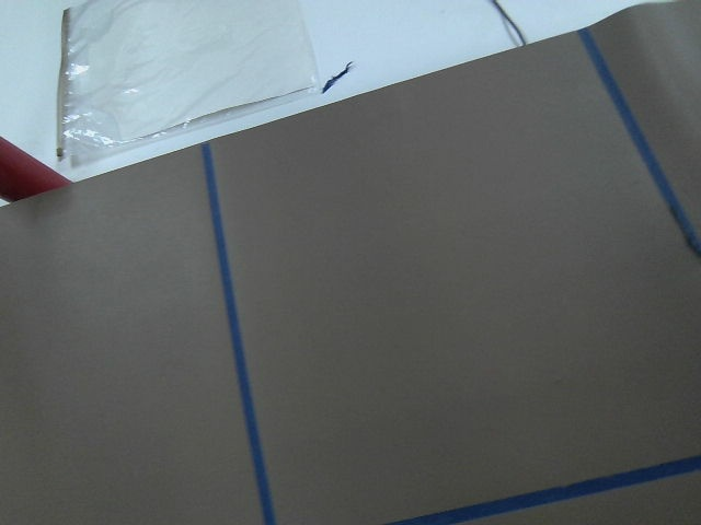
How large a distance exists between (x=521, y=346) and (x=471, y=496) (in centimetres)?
12.5

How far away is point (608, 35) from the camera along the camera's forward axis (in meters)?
0.490

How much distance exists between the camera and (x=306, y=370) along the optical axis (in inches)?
17.72

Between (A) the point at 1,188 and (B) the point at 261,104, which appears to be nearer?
(A) the point at 1,188

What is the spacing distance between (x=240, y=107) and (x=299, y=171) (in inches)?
8.70

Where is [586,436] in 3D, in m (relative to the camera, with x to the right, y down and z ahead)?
(0.182, 0.132, 0.392)

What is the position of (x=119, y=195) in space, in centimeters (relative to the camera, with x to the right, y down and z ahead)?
(-24.7, -7.5, 54.4)

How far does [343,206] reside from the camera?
49.1 cm

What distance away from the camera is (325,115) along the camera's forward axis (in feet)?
1.721

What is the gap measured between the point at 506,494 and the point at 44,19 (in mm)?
923

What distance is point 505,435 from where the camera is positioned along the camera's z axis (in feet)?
1.324

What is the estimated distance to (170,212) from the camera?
52.6 cm

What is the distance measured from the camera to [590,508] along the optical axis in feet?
1.238

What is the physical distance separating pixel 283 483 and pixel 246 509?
0.037 meters

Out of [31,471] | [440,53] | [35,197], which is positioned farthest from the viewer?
[440,53]

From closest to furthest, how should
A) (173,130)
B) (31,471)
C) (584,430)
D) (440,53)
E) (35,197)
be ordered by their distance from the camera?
(584,430)
(31,471)
(35,197)
(440,53)
(173,130)

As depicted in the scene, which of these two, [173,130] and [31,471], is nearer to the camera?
[31,471]

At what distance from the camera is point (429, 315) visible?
443mm

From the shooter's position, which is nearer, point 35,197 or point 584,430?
point 584,430

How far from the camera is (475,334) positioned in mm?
431

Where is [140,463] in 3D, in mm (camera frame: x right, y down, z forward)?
(-188, 177, 454)

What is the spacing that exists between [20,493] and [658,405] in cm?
55.7

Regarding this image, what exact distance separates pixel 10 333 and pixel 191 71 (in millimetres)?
410
